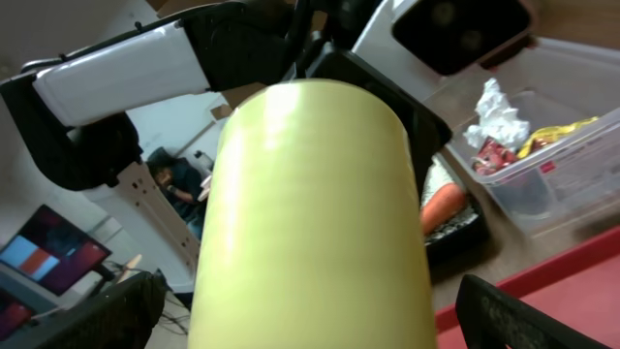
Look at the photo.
Question: Tell me the sideways distance I'd have to cover to line up with the red tray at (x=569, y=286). Use centimetres.
Answer: 23.9 cm right.

